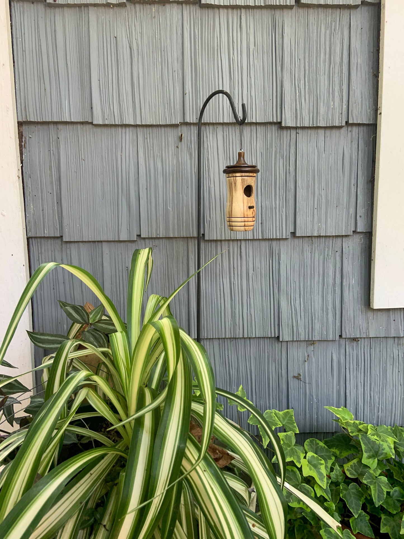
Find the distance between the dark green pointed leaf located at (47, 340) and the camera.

74.0 cm

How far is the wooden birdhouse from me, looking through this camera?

82.0 cm

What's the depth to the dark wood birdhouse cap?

80.8 cm

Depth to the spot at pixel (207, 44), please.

90.8 cm

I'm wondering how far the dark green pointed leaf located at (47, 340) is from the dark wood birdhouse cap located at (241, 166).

42.4 cm

